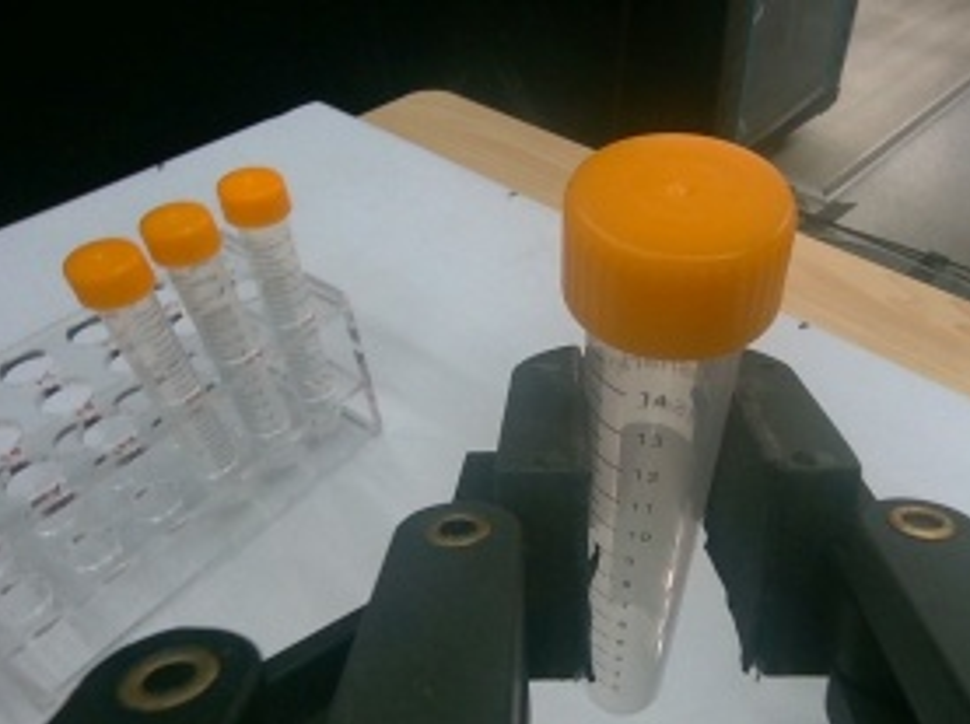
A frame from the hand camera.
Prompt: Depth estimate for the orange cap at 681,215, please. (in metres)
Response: About 0.058 m.

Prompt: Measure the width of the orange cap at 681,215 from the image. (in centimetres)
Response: About 1.8 cm.

